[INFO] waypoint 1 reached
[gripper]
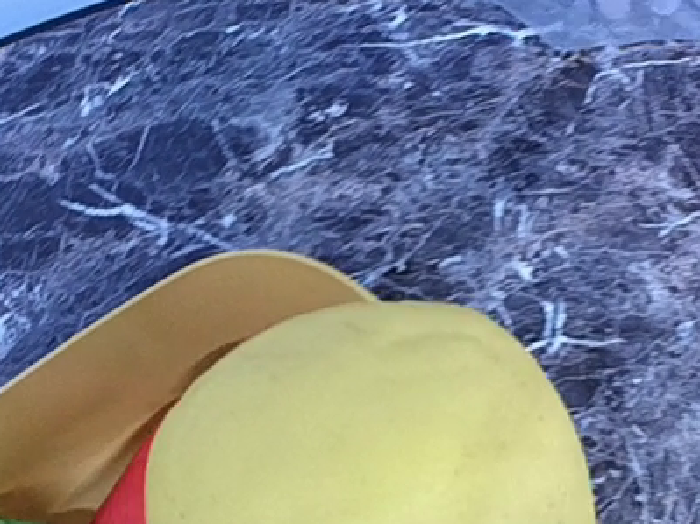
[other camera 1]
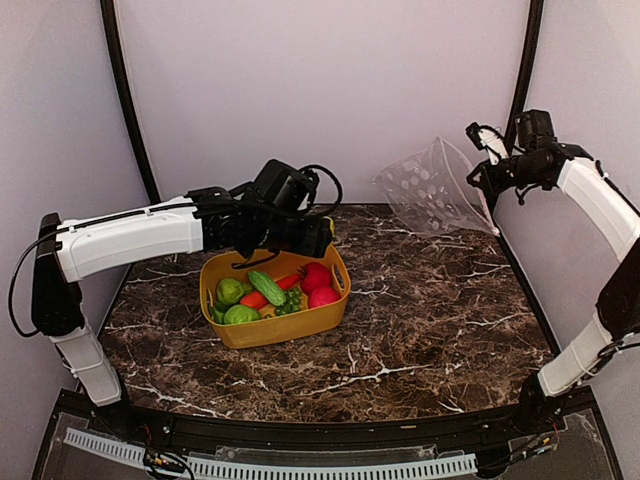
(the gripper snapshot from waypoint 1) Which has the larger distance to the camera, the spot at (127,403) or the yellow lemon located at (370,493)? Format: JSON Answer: {"result": "spot at (127,403)"}
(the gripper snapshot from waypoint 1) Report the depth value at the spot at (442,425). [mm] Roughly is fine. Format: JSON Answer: {"result_mm": 75}
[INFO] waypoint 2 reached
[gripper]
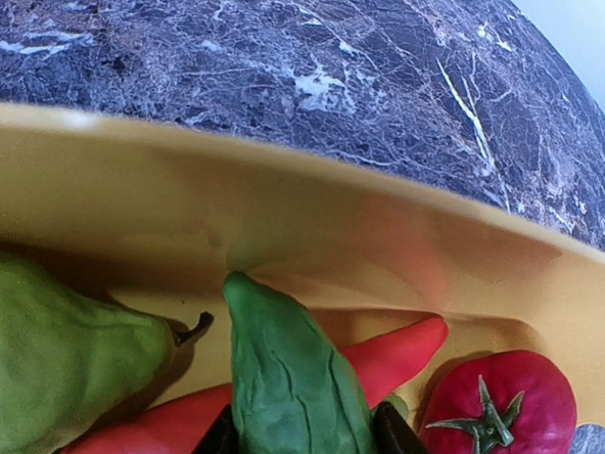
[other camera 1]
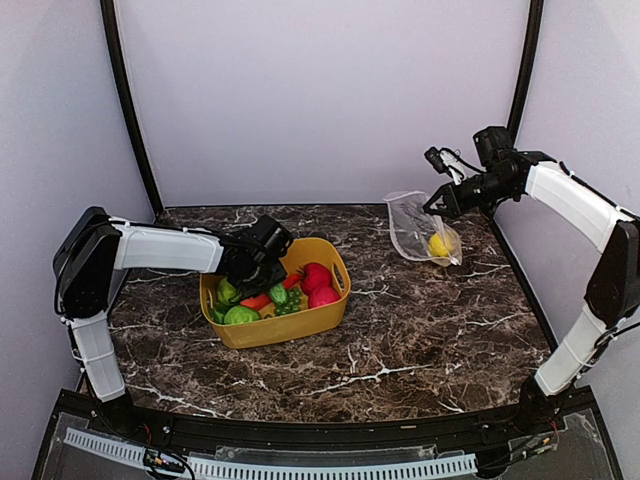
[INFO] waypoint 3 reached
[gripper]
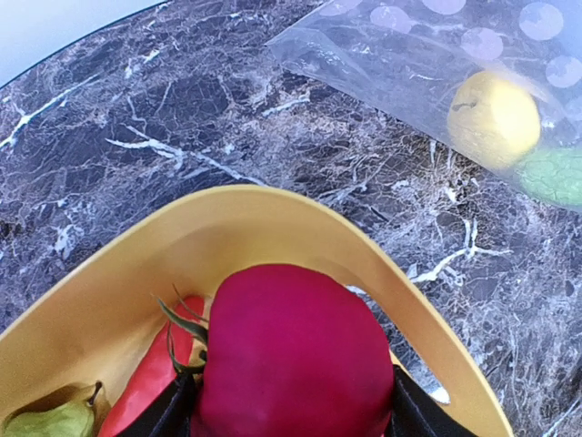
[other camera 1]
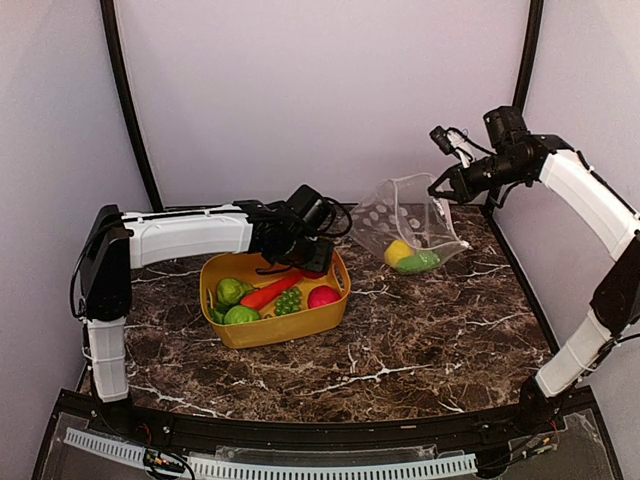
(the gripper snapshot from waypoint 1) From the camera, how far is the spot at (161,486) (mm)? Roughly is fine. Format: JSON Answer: {"result_mm": 80}
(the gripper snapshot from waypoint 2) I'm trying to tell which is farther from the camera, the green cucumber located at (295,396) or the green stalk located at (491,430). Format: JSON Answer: {"result": "green stalk"}
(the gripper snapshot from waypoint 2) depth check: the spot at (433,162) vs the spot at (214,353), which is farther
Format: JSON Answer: {"result": "spot at (433,162)"}
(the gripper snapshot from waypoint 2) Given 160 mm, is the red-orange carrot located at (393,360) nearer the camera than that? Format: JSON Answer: {"result": true}
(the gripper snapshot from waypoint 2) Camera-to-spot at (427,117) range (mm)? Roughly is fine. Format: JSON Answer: {"result_mm": 188}
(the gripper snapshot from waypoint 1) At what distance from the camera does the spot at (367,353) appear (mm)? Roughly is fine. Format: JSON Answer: {"result_mm": 86}
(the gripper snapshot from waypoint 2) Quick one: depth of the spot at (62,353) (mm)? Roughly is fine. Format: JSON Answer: {"result_mm": 69}
